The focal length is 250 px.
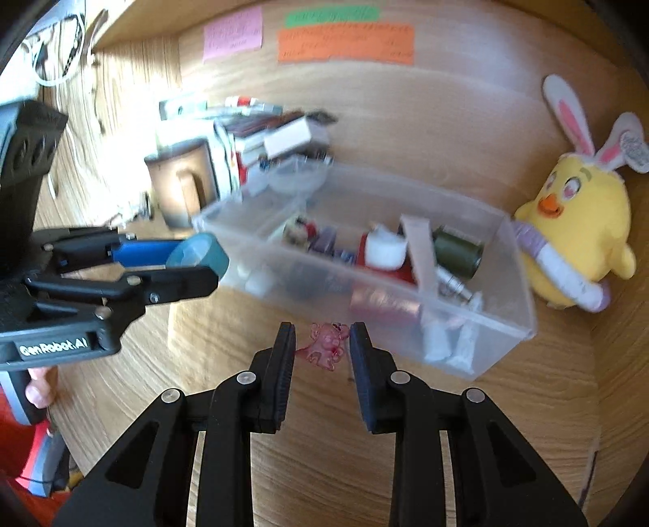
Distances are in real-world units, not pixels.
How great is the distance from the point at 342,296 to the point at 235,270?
9.9 cm

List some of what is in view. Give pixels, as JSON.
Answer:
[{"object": "small pink see-through bear charm", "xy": [325, 345]}]

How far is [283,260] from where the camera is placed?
16.3cm

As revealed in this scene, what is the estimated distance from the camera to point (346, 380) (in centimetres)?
16.7

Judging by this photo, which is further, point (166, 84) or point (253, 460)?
point (166, 84)

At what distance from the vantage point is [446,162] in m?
0.295

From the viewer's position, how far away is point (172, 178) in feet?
0.820

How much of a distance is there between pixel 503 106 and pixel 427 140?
12.6 cm

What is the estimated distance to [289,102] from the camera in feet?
1.106

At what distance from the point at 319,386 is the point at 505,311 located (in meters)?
0.150

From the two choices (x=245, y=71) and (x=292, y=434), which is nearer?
(x=292, y=434)

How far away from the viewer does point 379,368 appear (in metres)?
0.082

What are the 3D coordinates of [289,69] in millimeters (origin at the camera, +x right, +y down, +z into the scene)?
(-47, -312, 298)

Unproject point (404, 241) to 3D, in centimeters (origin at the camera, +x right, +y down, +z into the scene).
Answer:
(7.7, -2.6, 22.0)

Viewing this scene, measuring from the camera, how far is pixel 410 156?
0.315m

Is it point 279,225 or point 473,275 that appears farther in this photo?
point 279,225

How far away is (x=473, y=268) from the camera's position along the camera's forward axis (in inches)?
8.37

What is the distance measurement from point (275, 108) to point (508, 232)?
0.365m
